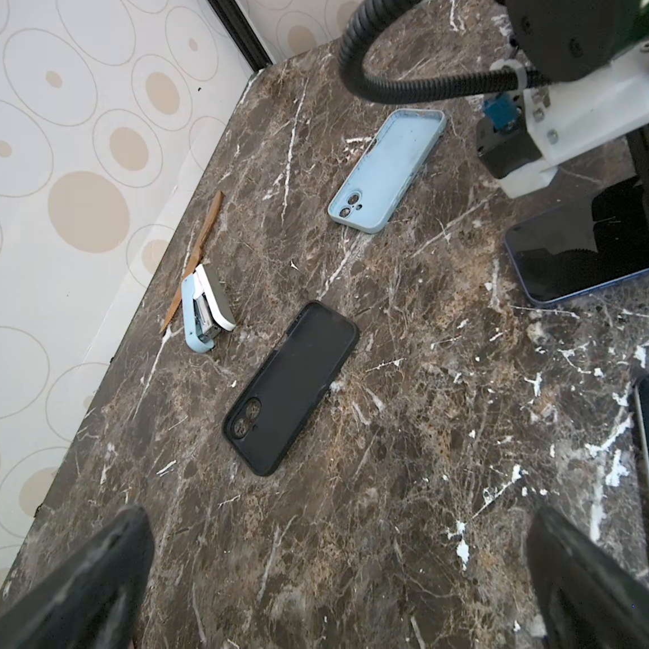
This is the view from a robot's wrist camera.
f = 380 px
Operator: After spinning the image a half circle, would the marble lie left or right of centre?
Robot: left
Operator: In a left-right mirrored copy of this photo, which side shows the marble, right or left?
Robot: left
